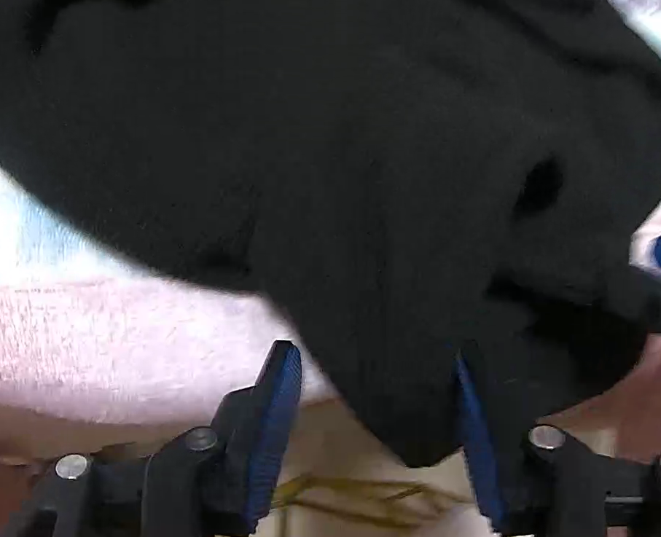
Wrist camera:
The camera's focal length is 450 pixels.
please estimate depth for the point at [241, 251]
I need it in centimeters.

Maybe 13.2 cm.

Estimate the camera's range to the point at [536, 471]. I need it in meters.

The camera is 0.067 m from the point at [536, 471].

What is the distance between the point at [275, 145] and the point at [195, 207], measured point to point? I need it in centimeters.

About 3.1 cm apart.

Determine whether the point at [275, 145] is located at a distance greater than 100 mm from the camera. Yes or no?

Yes.

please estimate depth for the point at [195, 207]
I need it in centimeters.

Depth: 12.9 cm.

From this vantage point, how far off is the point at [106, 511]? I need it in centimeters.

Depth: 6.5 cm.

